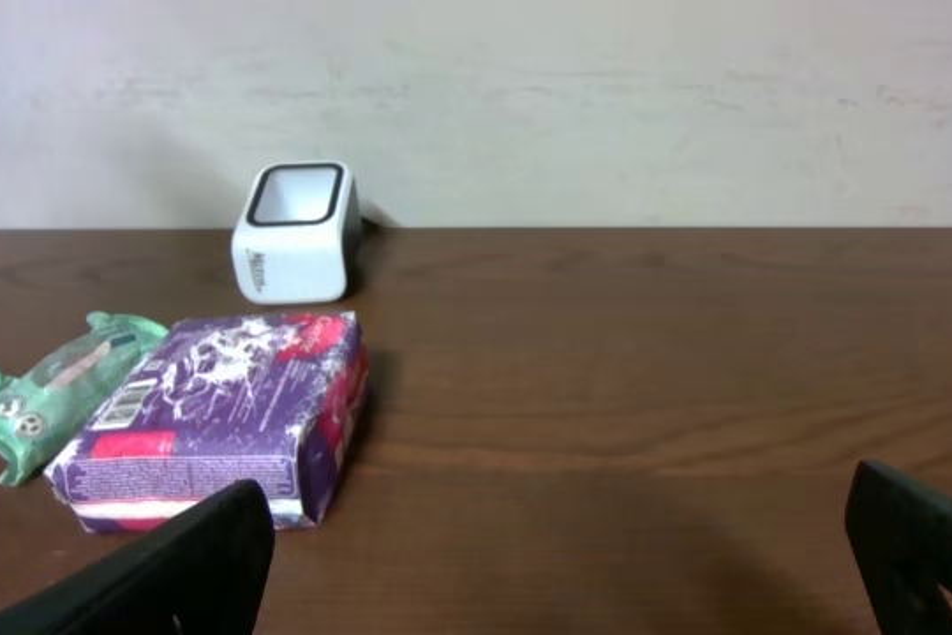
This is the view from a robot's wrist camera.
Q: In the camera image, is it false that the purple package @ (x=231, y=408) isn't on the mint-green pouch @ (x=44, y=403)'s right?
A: yes
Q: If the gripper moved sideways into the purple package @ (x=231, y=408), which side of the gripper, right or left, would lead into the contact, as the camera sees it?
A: left
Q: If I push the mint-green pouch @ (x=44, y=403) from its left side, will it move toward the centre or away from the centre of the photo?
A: toward the centre
